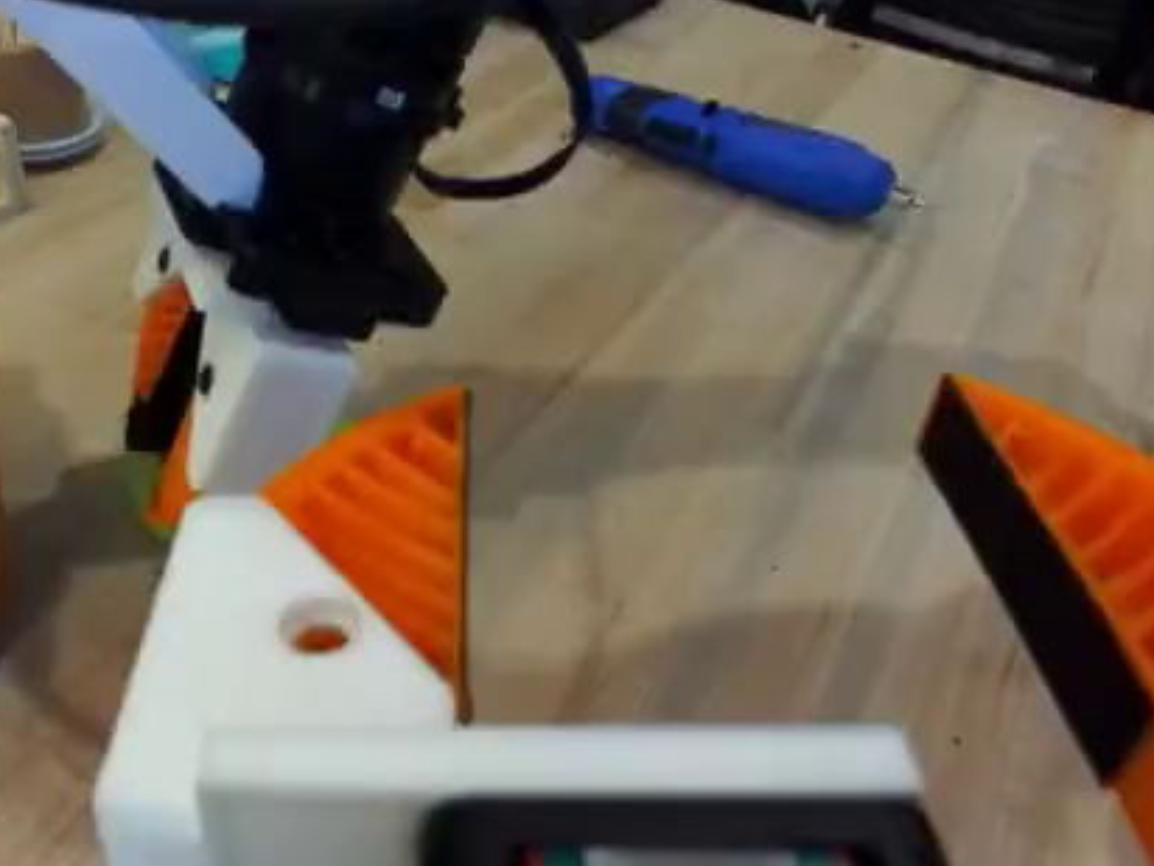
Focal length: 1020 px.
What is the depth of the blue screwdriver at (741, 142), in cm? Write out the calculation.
Physical size ≈ 4.3 cm
Edges: (731, 182), (750, 112)
Size in pixels = sqrt((750 - 731)^2 + (182 - 112)^2) = 73 px
Depth = focal length * physical size / size in pixels = 1020 * 4.3 / 73 = 60.1 cm
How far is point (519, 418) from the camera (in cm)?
44.3
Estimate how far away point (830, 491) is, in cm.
42.3
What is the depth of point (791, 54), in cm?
84.5
